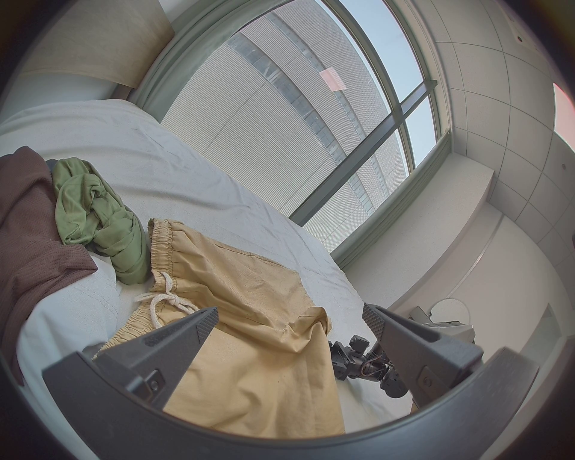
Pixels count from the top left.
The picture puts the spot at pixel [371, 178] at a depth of 1.410 m.
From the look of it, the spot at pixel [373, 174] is 1.384 m from the camera.
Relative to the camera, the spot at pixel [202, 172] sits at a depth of 0.599 m.
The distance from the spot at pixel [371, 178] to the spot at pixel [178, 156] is 1.590 m.
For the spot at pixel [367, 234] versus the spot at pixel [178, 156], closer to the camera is the spot at pixel [178, 156].
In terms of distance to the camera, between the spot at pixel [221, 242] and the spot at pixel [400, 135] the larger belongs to the spot at pixel [400, 135].
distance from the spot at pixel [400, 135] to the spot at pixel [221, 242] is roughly 1.615 m
